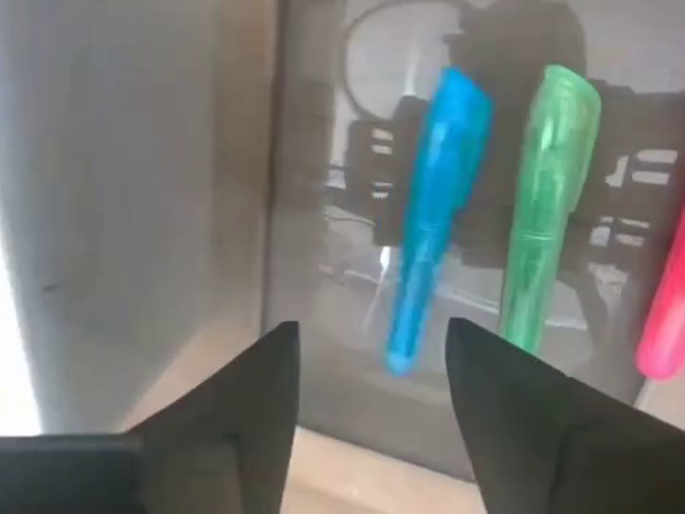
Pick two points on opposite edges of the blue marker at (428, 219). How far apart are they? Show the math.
True size ≈ 8.8 cm
Opposite edges: (386, 359), (471, 79)
Size in the image = √((471 − 386)² + (359 − 79)²) = 293 px
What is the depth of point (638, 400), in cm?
13.5
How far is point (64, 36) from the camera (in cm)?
7.7
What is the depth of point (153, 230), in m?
0.110
